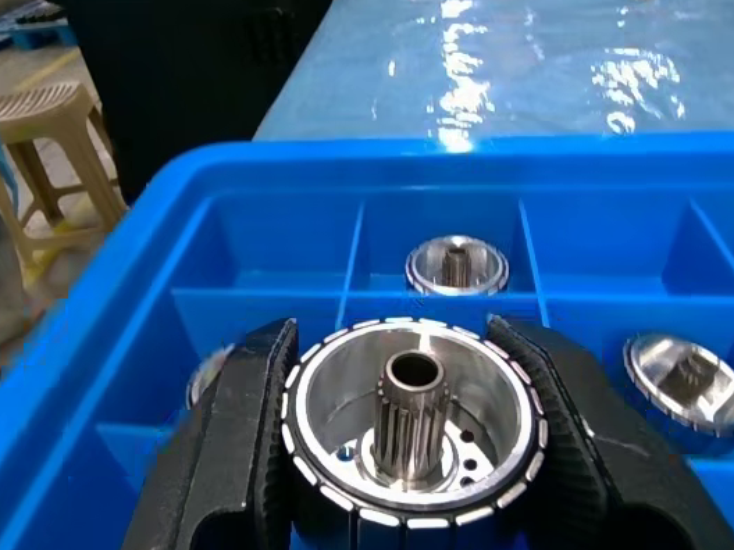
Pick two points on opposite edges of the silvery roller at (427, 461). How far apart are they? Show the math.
True size ≈ 3.2 cm
Edge pixels: (292, 461), (542, 461)
Apparent size = 542 − 292 = 250 px
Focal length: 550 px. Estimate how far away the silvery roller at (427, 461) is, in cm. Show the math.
Distance = focal length × true size / apparent size = 550 × 3.2 / 250 = 7.0 cm
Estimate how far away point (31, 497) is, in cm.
11.3
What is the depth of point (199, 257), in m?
0.188
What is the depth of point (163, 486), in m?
0.061
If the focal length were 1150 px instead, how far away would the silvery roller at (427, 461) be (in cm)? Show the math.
Distance = focal length × true size / apparent size = 1150 × 3.2 / 250 = 14.7 cm
